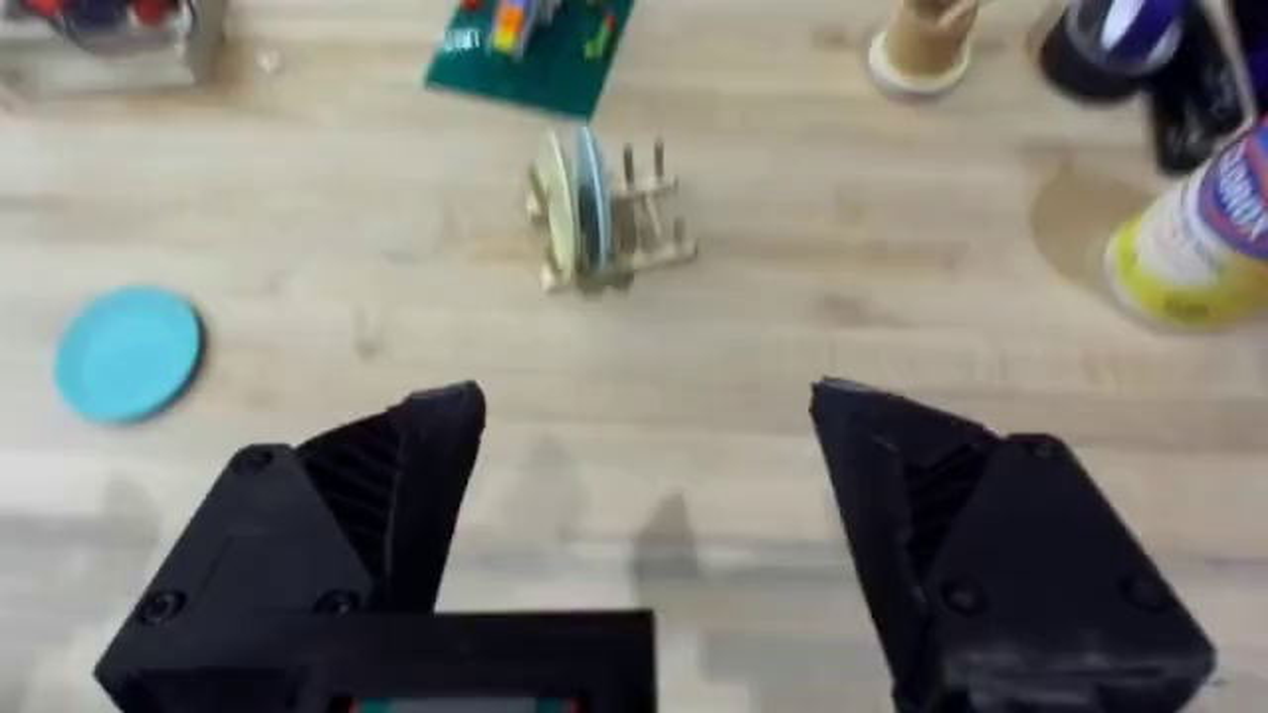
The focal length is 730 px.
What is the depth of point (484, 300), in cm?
59.7
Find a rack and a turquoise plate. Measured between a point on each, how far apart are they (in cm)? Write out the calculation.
Rack: pixel (597, 206), depth ≈ 49.8 cm
Turquoise plate: pixel (129, 353), depth ≈ 58.5 cm
Difference across the image ≈ 39.7 cm
Depth difference = 58.5 − 49.8 = 8.7 cm
Straight-line distance = √(difference across the image² + depth difference²) = √(39.7² + 8.7²) = 40.6 cm
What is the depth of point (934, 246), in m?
0.602
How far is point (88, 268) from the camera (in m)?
0.615
